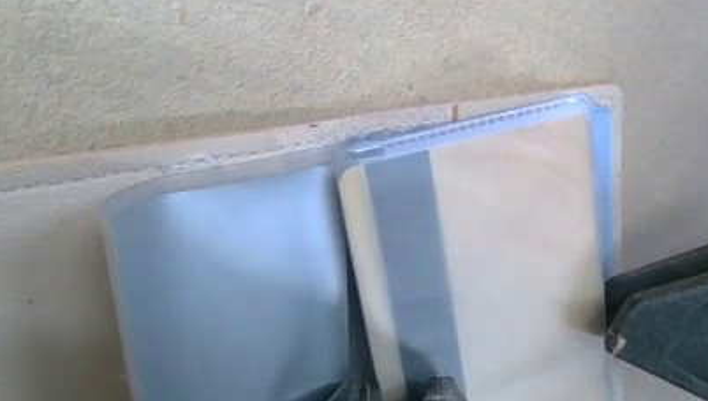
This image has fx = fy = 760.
Figure out the depth difference between the tan credit card @ (511, 262) and the closer pixel (291, 201)
Measure in centimeters. Reply in plain English. The depth of the tan credit card @ (511, 262) exceeds that of pixel (291, 201) by 2.5cm.
Figure out the depth difference between pixel (604, 278) and the closer pixel (684, 280)
Measure in centimeters. Reply in plain English. The depth of pixel (604, 278) exceeds that of pixel (684, 280) by 2.7cm.
Figure out the depth difference between pixel (525, 268) and the closer pixel (9, 78)
Measure in centimeters. Reply in plain English. The depth of pixel (525, 268) exceeds that of pixel (9, 78) by 4.8cm.
Figure out the depth difference between pixel (680, 74) and the closer pixel (187, 261)
Measure in centimeters. Reply in plain English. The depth of pixel (680, 74) exceeds that of pixel (187, 261) by 8.7cm.
Can you estimate how far the tan credit card @ (511, 262) is from pixel (604, 278) (centimeters)? Reply in plain English. Taking depth into account, pixel (604, 278) and the tan credit card @ (511, 262) are 3.4cm apart.
